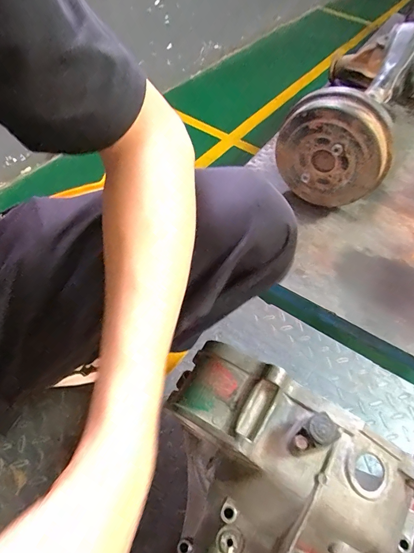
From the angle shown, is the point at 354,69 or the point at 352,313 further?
the point at 354,69

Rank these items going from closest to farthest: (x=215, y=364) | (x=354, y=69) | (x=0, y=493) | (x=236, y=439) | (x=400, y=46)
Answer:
1. (x=236, y=439)
2. (x=215, y=364)
3. (x=0, y=493)
4. (x=400, y=46)
5. (x=354, y=69)

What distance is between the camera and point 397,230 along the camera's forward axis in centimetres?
85.5

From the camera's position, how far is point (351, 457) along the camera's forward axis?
304 millimetres

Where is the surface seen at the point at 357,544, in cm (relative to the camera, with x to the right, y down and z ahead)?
(13.1, 23.2, 29.5)

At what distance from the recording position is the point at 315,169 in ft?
2.64

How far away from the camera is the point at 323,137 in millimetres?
713

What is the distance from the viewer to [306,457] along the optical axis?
0.30 metres

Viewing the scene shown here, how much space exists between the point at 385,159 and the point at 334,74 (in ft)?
2.30

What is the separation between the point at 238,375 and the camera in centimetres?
33.9

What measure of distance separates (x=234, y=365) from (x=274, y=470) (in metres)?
0.10

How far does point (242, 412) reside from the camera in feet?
1.03

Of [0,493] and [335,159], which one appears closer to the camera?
[0,493]

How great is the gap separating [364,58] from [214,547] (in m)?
1.24

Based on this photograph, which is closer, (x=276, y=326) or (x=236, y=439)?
(x=236, y=439)

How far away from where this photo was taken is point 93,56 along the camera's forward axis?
216 mm

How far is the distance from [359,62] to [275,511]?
1.19 metres

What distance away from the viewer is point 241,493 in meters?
0.33

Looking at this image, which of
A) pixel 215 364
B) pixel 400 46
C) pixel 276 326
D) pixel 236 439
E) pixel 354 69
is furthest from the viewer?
pixel 354 69

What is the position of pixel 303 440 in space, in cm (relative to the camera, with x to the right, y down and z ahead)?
(8.1, 13.7, 28.5)

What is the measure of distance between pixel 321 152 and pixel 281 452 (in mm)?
648

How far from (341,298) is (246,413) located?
0.48m

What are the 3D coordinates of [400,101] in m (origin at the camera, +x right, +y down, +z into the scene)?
(0.687, -0.620, 1.213)
